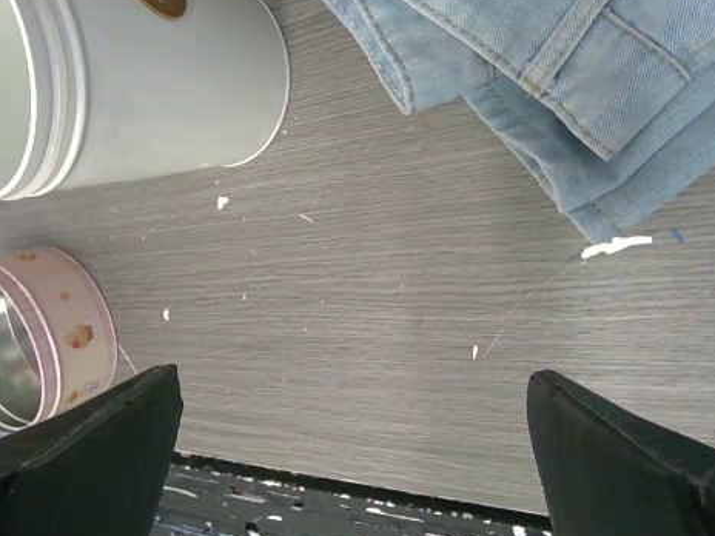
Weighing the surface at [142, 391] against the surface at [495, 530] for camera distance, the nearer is the surface at [142, 391].
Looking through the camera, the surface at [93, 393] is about 483 mm away.
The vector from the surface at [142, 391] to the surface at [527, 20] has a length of 213 mm.
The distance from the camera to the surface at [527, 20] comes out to 252 mm.
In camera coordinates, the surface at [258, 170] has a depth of 369 mm.
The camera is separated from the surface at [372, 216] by 338 mm.
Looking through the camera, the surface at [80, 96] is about 227 mm away.
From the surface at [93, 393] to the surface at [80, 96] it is 324 mm.
